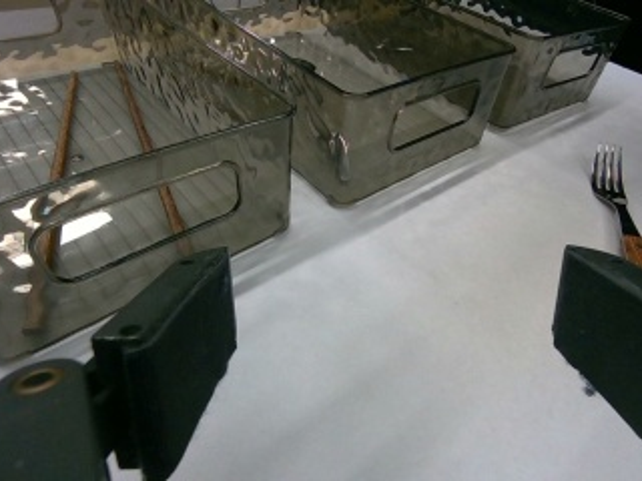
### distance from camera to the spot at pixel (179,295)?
77 millimeters.

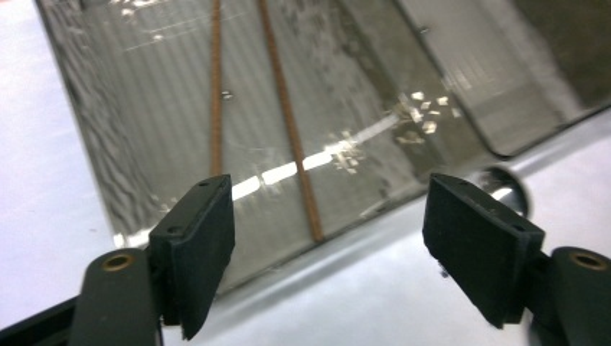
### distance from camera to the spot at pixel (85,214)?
204 millimeters.

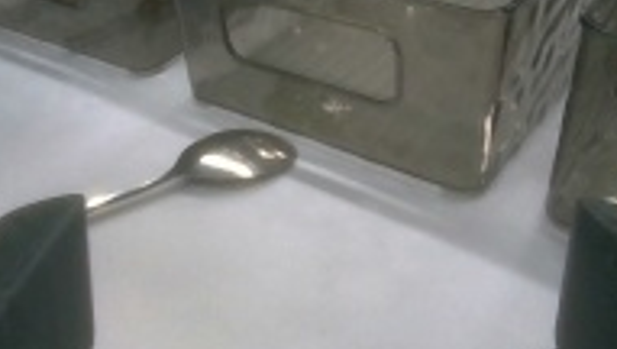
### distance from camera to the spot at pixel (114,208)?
279 millimeters.

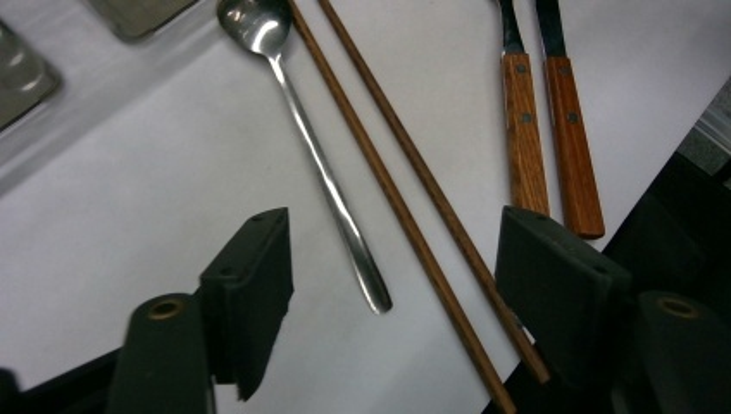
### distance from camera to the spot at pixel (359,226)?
174 millimeters.

